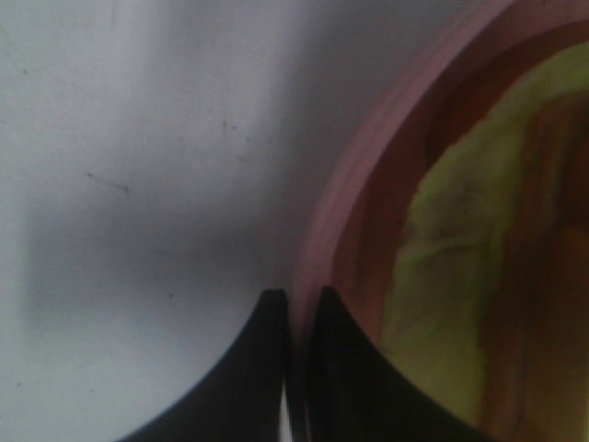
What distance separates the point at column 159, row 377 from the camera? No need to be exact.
The camera is 14 cm from the point at column 159, row 377.
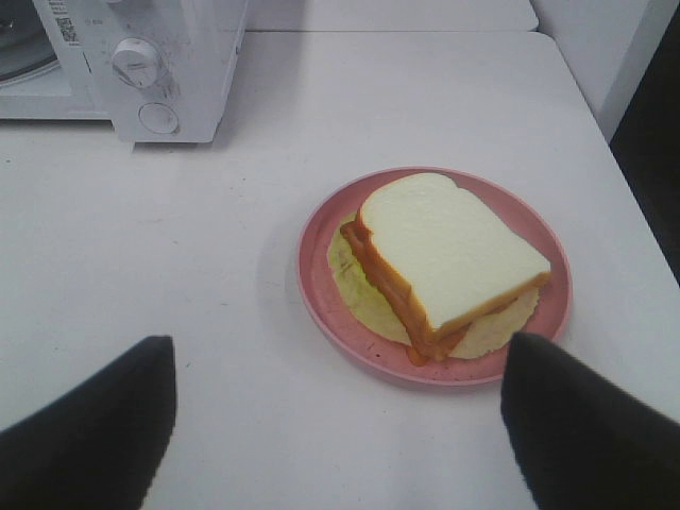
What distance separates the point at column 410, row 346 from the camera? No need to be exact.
The camera is 37 cm from the point at column 410, row 346.
